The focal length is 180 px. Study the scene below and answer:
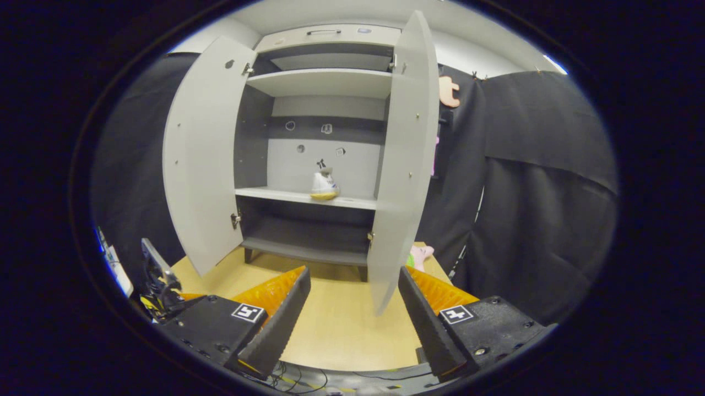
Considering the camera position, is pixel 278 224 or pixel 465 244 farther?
pixel 465 244

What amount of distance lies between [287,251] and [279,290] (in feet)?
1.535

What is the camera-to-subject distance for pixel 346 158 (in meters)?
0.694

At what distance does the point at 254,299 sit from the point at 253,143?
2.117 ft

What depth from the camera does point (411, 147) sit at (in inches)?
9.73

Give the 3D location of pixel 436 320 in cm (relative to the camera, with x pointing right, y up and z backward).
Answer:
(4.3, -7.1, -6.7)

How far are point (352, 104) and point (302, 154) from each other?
1.028 feet

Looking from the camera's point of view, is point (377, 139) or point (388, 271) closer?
point (388, 271)

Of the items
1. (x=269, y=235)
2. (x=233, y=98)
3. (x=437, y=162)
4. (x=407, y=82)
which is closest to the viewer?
(x=407, y=82)

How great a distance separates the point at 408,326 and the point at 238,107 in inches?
35.51

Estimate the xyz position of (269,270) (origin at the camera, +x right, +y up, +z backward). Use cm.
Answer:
(-31.9, -28.7, -55.8)

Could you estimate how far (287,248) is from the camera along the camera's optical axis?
1.790 ft

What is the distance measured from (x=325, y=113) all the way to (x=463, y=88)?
968mm

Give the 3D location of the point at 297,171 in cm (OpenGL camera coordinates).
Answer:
(-24.5, 15.2, -71.3)

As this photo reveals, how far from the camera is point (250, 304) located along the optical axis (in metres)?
0.078

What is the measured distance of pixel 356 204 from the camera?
0.486 m

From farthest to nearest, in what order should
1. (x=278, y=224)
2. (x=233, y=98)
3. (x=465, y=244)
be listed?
(x=465, y=244)
(x=278, y=224)
(x=233, y=98)

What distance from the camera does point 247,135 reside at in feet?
1.612

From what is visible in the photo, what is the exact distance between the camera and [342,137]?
66.5cm

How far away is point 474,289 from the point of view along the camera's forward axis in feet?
2.901

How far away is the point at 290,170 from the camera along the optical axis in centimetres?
71.0

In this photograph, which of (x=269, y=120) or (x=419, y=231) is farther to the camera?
(x=419, y=231)

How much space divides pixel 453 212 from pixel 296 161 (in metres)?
0.970
